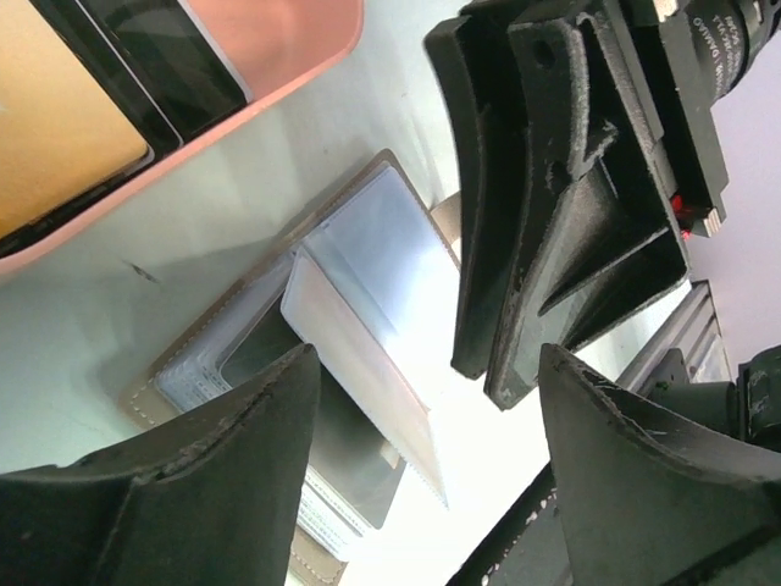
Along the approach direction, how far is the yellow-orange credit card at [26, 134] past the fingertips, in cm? 1.9 cm
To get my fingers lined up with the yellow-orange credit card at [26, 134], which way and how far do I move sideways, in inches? left by 3.5 in
